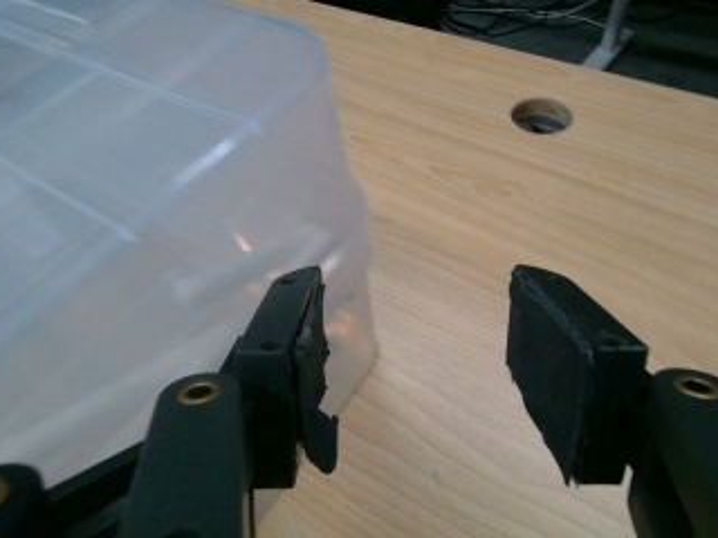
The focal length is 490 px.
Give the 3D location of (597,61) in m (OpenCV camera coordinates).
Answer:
(0.751, -0.652, 1.497)

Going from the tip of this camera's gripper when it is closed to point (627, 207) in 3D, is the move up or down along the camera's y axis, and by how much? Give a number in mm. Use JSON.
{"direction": "up", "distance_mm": 49}

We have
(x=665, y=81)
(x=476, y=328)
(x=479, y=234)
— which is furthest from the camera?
(x=665, y=81)

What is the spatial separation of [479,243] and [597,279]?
0.252ft

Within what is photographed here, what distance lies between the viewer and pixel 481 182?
35.9cm

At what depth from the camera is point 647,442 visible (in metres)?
0.067

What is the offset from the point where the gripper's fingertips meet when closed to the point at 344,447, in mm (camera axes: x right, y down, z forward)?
(-20, 86, 140)

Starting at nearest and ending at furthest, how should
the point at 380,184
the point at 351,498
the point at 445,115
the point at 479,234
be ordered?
1. the point at 351,498
2. the point at 479,234
3. the point at 380,184
4. the point at 445,115

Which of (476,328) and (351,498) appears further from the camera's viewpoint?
(476,328)

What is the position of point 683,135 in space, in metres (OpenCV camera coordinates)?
(0.251, -0.103, 0.366)

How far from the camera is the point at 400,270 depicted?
31.9cm

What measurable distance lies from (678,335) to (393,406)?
0.166 meters

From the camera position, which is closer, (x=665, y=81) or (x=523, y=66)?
(x=523, y=66)

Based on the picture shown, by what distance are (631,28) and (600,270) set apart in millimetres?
1768

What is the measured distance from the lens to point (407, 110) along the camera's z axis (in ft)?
1.384

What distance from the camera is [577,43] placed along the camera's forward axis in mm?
1625

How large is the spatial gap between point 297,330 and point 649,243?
11.98 inches

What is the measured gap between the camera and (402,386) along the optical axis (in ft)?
0.881

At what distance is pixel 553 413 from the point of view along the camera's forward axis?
81 mm

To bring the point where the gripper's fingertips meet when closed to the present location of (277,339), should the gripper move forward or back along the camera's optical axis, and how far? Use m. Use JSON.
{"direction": "back", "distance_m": 0.036}

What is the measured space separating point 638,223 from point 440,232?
132mm

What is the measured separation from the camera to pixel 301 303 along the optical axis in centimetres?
8.8

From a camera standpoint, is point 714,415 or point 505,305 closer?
point 714,415

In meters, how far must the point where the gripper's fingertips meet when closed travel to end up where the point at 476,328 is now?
0.185

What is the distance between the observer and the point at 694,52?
1511 mm

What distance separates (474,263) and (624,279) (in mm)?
92

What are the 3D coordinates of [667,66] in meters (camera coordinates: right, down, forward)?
(0.969, -0.638, 1.486)
